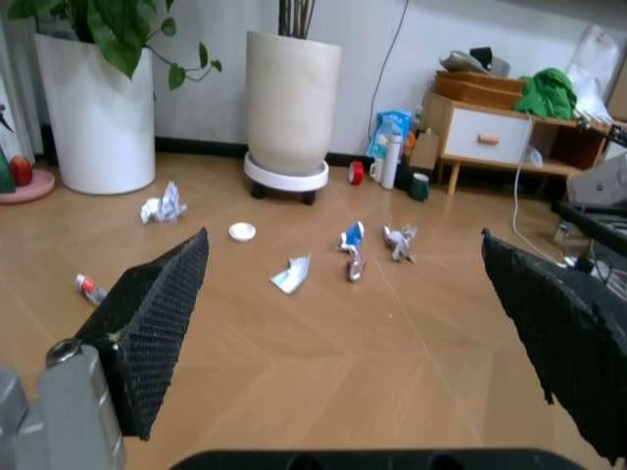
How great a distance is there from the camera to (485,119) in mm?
1647

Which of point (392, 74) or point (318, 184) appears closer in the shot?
point (318, 184)

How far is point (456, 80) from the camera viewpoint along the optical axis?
5.403ft

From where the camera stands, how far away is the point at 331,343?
31.19 inches

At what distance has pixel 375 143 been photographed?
178.4 centimetres

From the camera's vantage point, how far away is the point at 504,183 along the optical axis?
7.063 feet

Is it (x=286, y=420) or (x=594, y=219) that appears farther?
(x=594, y=219)

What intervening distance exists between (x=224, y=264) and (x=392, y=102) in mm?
1328

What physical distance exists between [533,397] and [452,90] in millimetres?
1304

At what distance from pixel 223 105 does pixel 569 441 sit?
1693 mm

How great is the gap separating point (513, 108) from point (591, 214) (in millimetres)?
607

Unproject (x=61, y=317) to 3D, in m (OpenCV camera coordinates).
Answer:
(-0.585, 0.143, 0.725)

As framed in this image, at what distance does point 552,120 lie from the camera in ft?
5.50

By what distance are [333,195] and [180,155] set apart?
0.84m

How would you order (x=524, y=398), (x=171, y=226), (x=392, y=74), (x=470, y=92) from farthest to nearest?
1. (x=392, y=74)
2. (x=470, y=92)
3. (x=171, y=226)
4. (x=524, y=398)

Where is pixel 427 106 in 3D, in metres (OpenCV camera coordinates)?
(0.682, -0.569, 1.824)

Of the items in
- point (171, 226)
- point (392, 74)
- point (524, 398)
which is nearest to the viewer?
point (524, 398)

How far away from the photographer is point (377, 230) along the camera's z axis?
4.320 feet

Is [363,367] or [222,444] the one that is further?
[363,367]

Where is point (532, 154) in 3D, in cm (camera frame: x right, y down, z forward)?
(129.9, -36.1, 181.7)

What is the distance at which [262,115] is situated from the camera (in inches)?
50.50

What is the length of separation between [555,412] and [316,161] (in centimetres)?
101.8

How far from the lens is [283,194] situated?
1469mm
